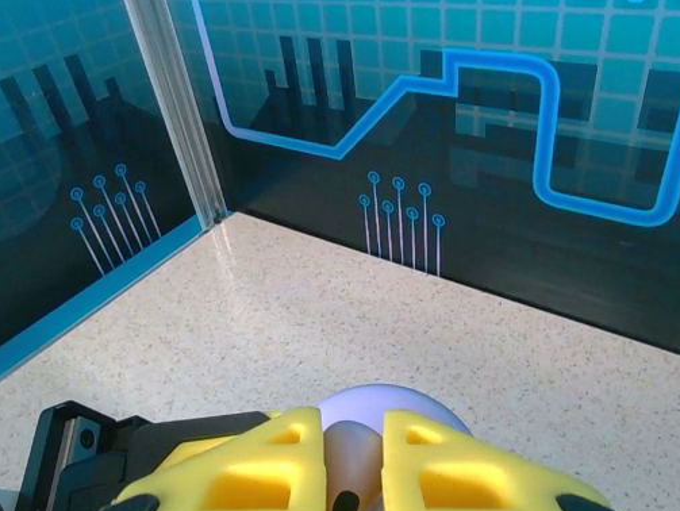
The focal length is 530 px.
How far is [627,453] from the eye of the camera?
0.473m

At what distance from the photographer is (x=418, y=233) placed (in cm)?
68.4

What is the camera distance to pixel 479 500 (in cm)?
7.3

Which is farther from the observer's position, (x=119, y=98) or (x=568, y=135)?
(x=119, y=98)

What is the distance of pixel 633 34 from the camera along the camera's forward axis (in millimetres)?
423

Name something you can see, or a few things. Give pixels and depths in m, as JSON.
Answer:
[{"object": "pale purple earbud", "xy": [346, 480], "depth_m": 0.091}]

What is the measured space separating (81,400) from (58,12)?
475mm

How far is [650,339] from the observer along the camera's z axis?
1.858 ft

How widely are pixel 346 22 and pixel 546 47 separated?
0.727ft

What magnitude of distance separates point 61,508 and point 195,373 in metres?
0.488

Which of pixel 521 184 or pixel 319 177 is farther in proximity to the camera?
pixel 319 177

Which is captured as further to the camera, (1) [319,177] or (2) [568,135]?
(1) [319,177]

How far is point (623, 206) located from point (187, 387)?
0.498 meters

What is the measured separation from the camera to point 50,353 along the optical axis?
0.675 m

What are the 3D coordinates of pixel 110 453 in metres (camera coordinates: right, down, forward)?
(-0.064, 0.055, 0.147)

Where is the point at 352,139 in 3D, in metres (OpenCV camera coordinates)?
(0.015, -0.146, 0.666)

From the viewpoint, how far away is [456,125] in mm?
567

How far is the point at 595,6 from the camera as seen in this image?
428mm
